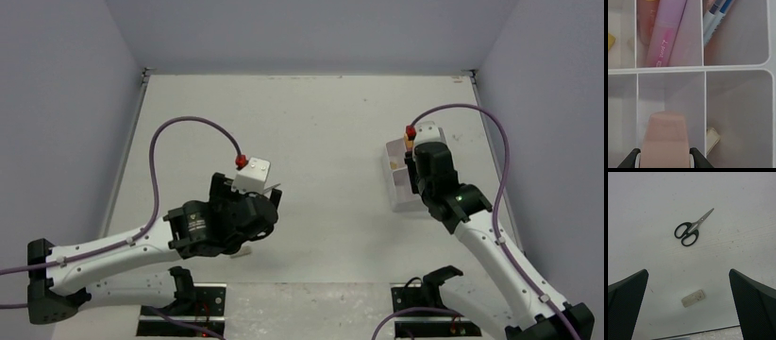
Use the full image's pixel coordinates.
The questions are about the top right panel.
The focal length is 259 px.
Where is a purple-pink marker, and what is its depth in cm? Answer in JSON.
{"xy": [668, 21], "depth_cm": 24.4}
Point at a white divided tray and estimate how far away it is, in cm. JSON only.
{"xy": [769, 126], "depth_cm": 20.0}
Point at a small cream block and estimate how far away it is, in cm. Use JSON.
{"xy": [712, 139], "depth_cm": 27.0}
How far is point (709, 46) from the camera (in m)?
0.286
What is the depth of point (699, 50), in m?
0.211
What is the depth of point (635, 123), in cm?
22.0
